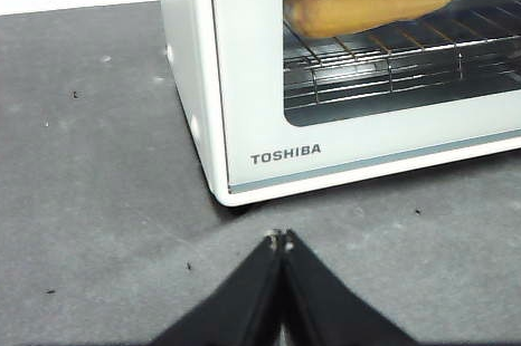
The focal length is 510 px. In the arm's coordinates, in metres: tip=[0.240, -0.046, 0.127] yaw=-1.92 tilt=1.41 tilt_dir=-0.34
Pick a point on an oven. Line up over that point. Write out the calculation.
Oven: pixel (445, 98)
Going straight down, the gripper lands: below the picture
Error right in the picture ≈ 0.098 m
Error up in the picture ≈ 0.192 m
Picture right, in the arm's axes = (cos(yaw), sin(yaw)) = (cos(-1.92), sin(-1.92)) = (-0.342, -0.940)
Picture up, in the arm's axes = (-sin(yaw), cos(yaw)) = (0.940, -0.342)
Move = error right * picture right + error up * picture up = 0.098 * (-0.342, -0.940) + 0.192 * (0.940, -0.342) = (0.147, -0.158) m
Target = tip + move = (0.240, -0.046) + (0.147, -0.158) = (0.387, -0.204) m
Length of the move = sqrt(0.147^2 + (-0.158)^2) = 0.216 m
Lined up before moving (within 0.02 m)? 0.216 >= 0.02, so no
